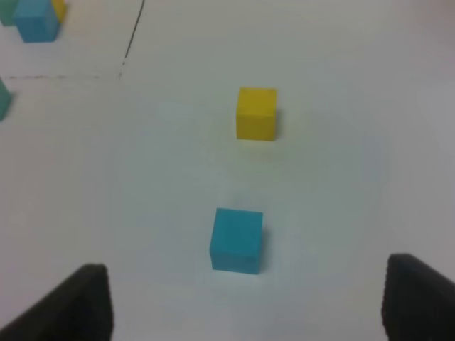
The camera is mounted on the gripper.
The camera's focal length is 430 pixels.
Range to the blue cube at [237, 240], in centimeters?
About 34.1 cm.
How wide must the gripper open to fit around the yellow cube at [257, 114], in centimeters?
Around 4.0 cm, I'd say.
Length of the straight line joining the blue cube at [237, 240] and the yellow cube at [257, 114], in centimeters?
My estimate is 14.5 cm.
